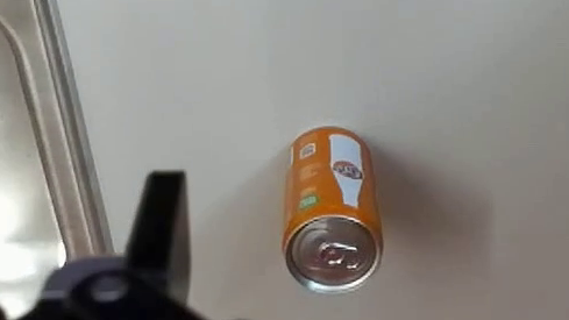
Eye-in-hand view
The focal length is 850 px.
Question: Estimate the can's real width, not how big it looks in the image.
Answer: I'd say 53 mm.

